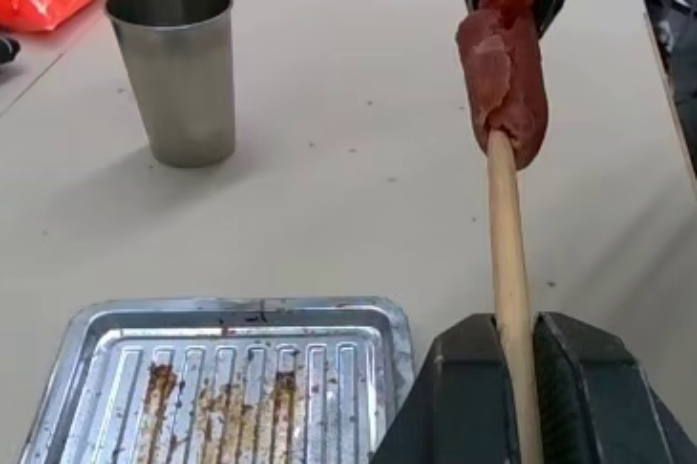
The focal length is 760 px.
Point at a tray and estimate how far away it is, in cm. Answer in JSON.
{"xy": [176, 463], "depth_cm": 26.5}
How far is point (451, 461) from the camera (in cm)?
6.5
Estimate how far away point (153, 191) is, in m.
0.40
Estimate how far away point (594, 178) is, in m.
0.43
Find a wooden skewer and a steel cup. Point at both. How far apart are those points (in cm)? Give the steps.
Wooden skewer: at (506, 233), depth ≈ 11.1 cm
Steel cup: at (176, 71), depth ≈ 38.0 cm
Offset across the image ≈ 18.2 cm
Depth offset = 38.0 - 11.1 = 26.9 cm
Distance = √(offset across the image² + depth offset²) = √(18.2² + 26.9²) = 32.5 cm
